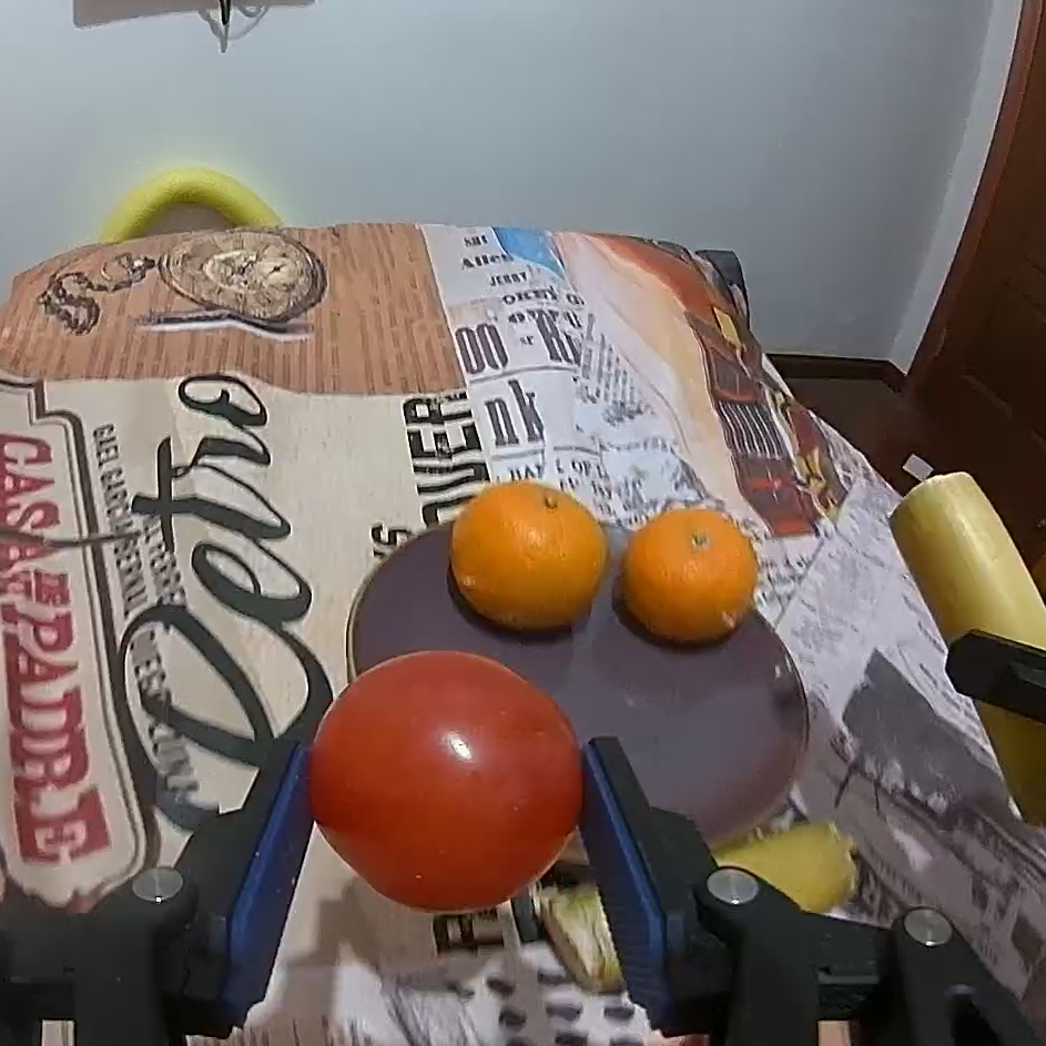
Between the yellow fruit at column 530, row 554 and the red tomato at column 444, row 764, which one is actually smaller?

the red tomato

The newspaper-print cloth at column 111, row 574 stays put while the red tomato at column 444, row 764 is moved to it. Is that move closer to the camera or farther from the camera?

farther

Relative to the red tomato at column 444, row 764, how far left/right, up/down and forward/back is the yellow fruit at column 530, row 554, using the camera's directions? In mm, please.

33 mm to the right, then 39 mm up, then 167 mm forward

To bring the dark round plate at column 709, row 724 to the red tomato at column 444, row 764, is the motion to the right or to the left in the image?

left

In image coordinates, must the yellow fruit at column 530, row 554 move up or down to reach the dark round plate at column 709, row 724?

down

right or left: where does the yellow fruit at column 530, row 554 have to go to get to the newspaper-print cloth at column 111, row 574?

left

